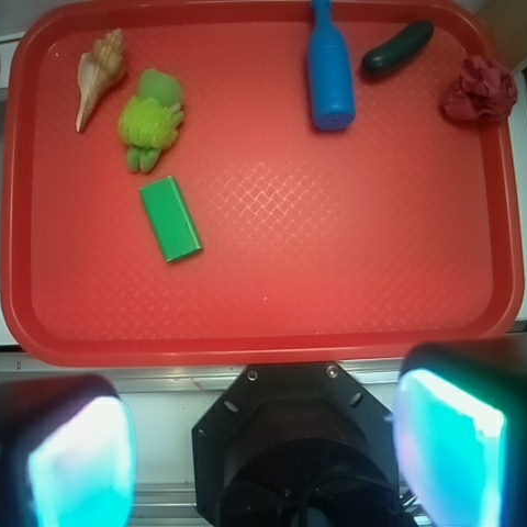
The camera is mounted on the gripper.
Report the depth value at the pebbled red plastic tray. [cm] Answer in JSON.

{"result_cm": 28.7}

width of the crumpled red paper in cm? Answer in JSON.

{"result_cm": 4.9}

What depth would a depth sensor at the camera report for the crumpled red paper in cm? Answer in JSON.

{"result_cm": 26.4}

